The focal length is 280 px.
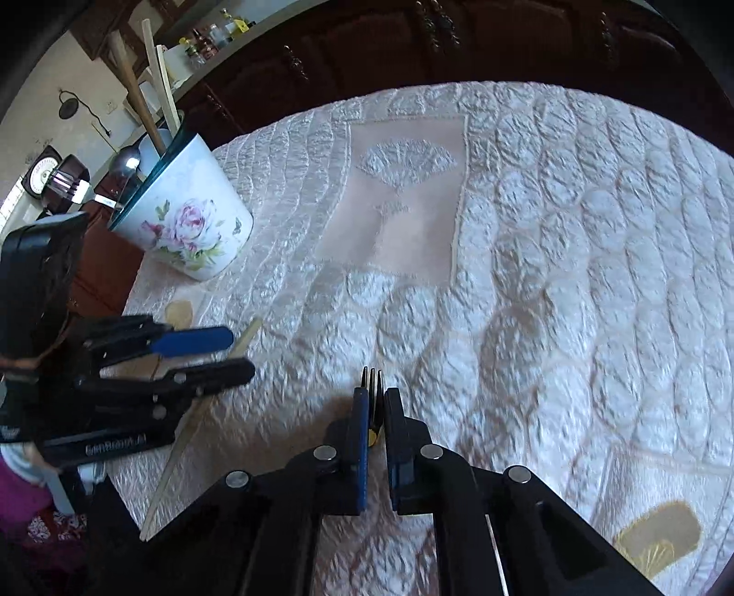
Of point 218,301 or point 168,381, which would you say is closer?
point 168,381

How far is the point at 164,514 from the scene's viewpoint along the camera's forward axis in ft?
0.450

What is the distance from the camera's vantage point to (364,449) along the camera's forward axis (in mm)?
81

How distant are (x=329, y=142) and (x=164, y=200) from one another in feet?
0.477

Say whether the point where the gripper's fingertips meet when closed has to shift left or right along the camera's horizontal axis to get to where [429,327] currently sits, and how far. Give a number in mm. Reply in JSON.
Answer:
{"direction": "right", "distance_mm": 28}

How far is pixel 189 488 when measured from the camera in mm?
141

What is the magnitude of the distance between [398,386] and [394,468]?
5.8 centimetres

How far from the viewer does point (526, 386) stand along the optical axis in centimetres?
10.6

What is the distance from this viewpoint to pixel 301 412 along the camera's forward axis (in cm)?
13.9

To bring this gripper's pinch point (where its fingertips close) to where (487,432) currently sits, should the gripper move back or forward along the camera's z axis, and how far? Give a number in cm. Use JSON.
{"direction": "back", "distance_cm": 2.5}

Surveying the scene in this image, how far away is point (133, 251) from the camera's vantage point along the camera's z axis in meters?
0.870

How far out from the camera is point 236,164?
0.879 feet

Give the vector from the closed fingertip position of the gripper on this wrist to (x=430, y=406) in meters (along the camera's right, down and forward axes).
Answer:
(0.026, -0.001, -0.011)

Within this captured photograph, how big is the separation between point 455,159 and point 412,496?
0.630 feet

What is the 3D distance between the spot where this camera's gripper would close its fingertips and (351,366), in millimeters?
23

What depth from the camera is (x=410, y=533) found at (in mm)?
95

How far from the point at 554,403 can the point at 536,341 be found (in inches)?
1.15

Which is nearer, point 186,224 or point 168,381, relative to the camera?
point 168,381

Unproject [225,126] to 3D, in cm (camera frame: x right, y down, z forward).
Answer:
(-57.3, -79.3, 80.9)

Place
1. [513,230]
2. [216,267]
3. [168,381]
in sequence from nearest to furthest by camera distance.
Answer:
[168,381] < [513,230] < [216,267]

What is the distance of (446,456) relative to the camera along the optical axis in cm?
7.5

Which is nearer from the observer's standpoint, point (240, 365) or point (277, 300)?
point (240, 365)

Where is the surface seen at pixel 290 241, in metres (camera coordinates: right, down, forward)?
(-0.061, -0.065, 0.206)

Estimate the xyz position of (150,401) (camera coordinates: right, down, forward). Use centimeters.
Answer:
(-10.2, 3.5, 9.9)

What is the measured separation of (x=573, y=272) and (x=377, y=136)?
171mm

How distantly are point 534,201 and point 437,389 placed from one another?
12.3 centimetres

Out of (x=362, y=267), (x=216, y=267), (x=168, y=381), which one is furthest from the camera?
(x=216, y=267)
